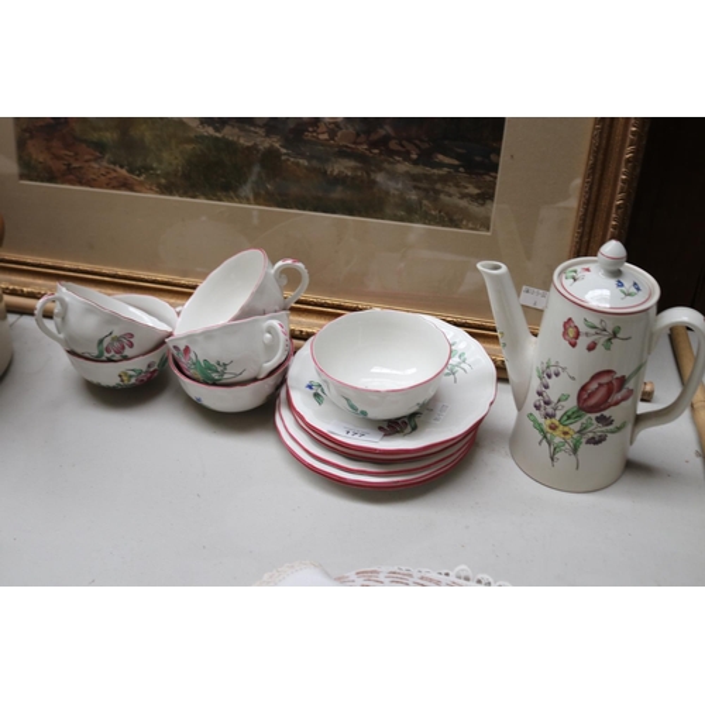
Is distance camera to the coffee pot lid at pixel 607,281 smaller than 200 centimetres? Yes
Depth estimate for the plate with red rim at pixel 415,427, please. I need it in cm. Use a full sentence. From the lens, the plate with red rim at pixel 415,427 is about 87.4 centimetres away.
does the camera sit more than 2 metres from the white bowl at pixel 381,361 No
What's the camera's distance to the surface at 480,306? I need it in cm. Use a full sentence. Along the camera's viewing axis, the surface at 480,306 is 97.5 centimetres out.
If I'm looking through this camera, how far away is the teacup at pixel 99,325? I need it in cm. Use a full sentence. The camera sees the teacup at pixel 99,325 at a depth of 90.2 centimetres.
